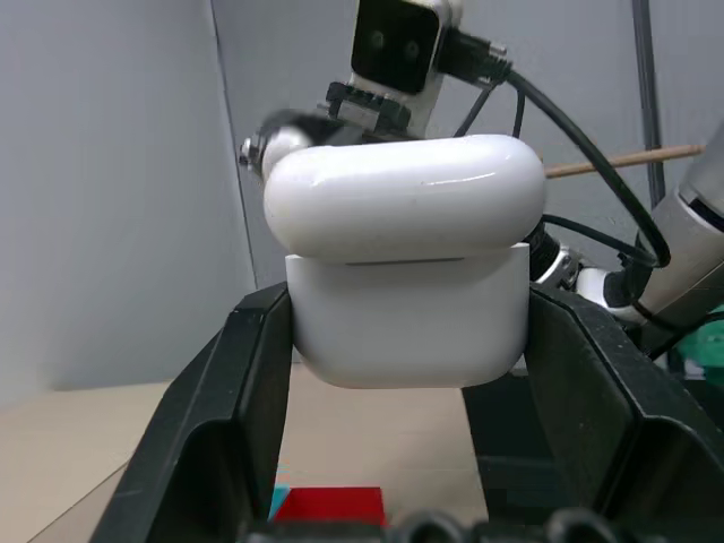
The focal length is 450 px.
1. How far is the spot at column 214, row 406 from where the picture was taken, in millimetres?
roughly 62 mm
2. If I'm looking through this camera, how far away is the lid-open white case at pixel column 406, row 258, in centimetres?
roughly 8.2 cm
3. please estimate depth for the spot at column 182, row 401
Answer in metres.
roughly 0.063 m
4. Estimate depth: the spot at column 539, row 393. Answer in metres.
roughly 0.089 m
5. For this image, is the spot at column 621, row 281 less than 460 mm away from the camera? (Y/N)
Y
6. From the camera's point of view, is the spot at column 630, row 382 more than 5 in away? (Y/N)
N
